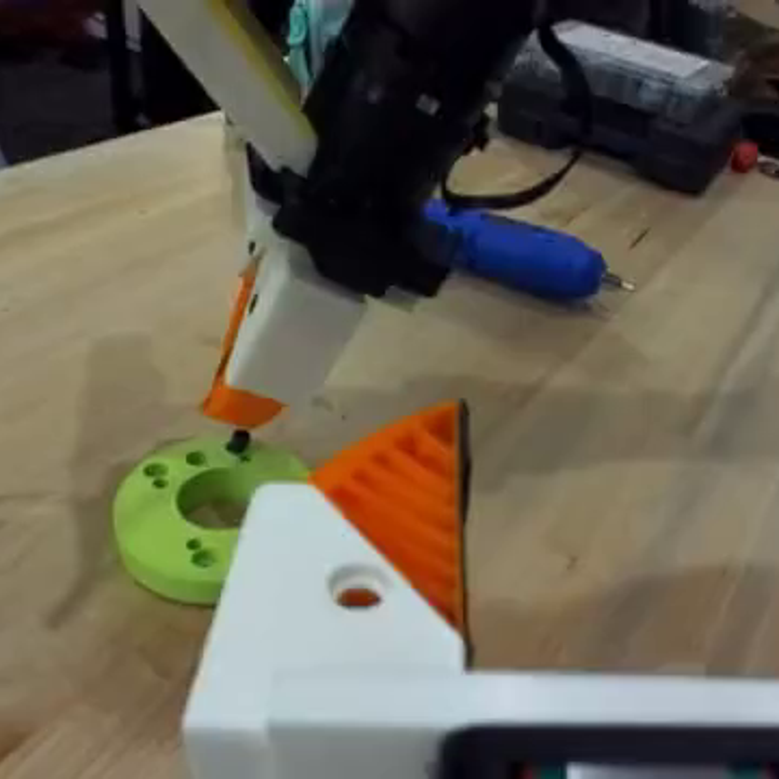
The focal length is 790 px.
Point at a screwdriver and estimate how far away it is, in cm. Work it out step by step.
Location: (533, 258)
Opposite edges: (516, 288), (536, 226)
Size in pixels = √((536 - 516)² + (288 - 226)²) = 65 px
Real size ≈ 4.6 cm
Depth = focal length · real size / size in pixels = 790 · 4.6 / 65 = 55.9 cm
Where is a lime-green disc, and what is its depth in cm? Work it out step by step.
Location: (187, 490)
Opposite edges: (140, 580), (233, 455)
Size in pixels = √((233 - 140)² + (580 - 455)²) = 156 px
Real size ≈ 7.1 cm
Depth = focal length · real size / size in pixels = 790 · 7.1 / 156 = 36.0 cm
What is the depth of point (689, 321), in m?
0.582
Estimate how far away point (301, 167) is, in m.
0.271
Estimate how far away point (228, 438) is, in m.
0.408
